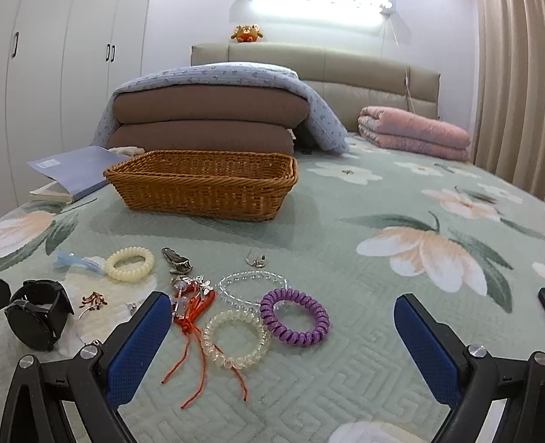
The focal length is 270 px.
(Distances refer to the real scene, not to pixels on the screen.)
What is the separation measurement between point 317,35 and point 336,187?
1.744 m

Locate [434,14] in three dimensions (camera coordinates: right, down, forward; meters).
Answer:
(1.345, -1.758, 1.412)

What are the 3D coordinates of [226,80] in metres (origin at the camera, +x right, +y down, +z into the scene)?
(-0.142, -0.417, 0.705)

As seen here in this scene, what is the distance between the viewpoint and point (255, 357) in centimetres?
16.3

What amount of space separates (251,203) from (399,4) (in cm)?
230.6

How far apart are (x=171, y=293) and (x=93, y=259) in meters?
0.117

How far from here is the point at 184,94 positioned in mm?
698

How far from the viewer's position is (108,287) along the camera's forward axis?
213 mm

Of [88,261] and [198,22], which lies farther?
[198,22]

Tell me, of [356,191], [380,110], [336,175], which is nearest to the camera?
[356,191]

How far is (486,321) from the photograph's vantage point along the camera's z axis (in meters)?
0.180

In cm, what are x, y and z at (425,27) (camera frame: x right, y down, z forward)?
(124.1, -160.8, 148.4)

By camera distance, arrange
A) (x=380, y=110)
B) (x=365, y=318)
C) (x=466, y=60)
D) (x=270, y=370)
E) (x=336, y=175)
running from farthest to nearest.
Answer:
(x=466, y=60), (x=380, y=110), (x=336, y=175), (x=365, y=318), (x=270, y=370)

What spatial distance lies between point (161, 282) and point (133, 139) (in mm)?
671

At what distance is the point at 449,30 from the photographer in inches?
56.95

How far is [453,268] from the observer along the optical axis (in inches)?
10.37

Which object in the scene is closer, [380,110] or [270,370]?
[270,370]

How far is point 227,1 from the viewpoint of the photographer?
152.9cm

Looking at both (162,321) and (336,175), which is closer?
(162,321)

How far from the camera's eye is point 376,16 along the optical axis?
151.1 cm

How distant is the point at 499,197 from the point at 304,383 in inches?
33.68

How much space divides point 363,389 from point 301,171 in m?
0.538

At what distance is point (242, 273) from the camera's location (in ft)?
0.822
